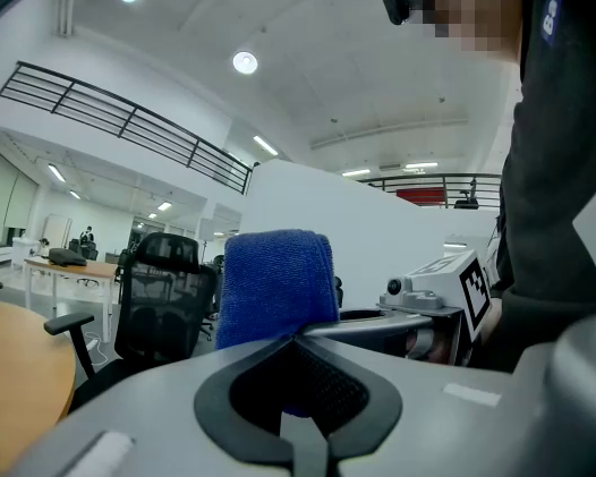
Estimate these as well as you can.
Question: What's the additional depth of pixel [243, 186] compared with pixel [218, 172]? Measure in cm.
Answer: ~68.8 cm

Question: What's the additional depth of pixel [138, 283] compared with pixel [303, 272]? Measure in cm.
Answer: ~53.5 cm

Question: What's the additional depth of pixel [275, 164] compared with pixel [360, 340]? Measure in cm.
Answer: ~382.8 cm

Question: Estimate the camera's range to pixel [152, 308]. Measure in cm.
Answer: ~63.7 cm

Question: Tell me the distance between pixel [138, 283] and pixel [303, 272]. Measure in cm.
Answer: ~98.6 cm

